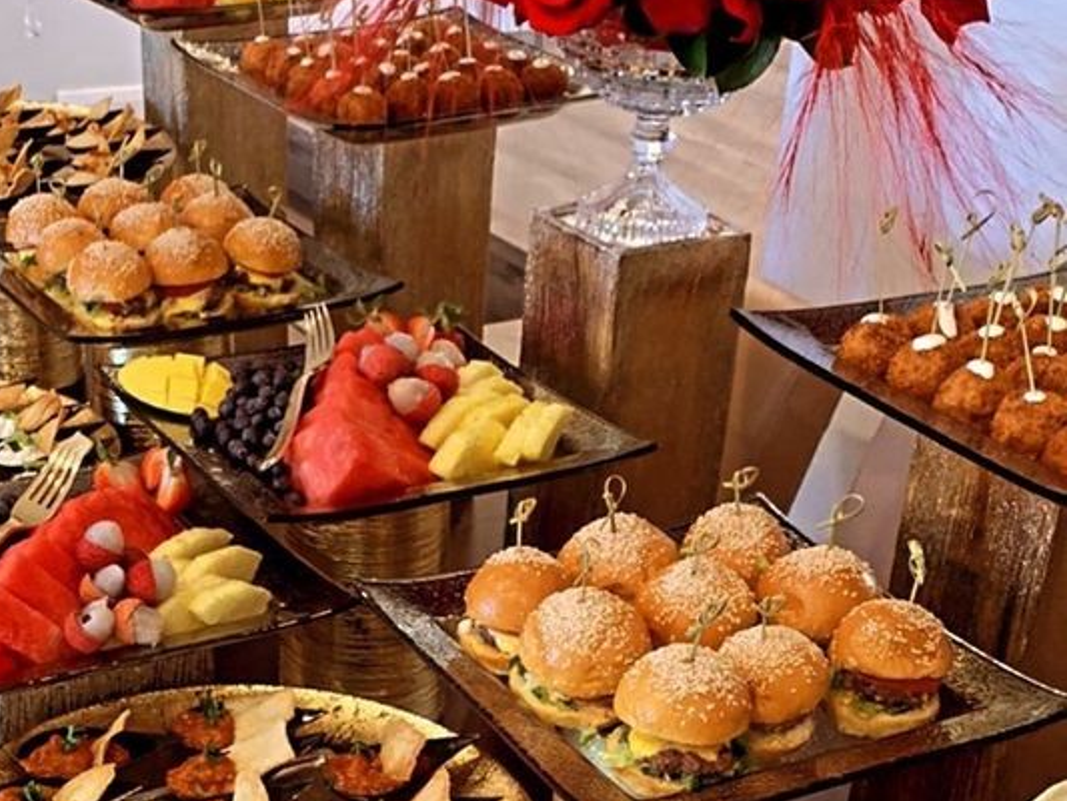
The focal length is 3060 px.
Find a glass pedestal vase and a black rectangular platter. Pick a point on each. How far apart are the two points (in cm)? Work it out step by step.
Glass pedestal vase: at (651, 143), depth ~ 199.7 cm
Black rectangular platter: at (275, 509), depth ~ 191.4 cm
Offset in the image plane ~ 34.4 cm
Depth offset = 199.7 - 191.4 = 8.3 cm
Distance = sqrt(offset in the image plane**2 + depth offset**2) = sqrt(34.4**2 + 8.3**2) = 35.4 cm
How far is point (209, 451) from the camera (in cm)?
200.3
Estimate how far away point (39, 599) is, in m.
1.808
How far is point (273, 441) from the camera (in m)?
1.968
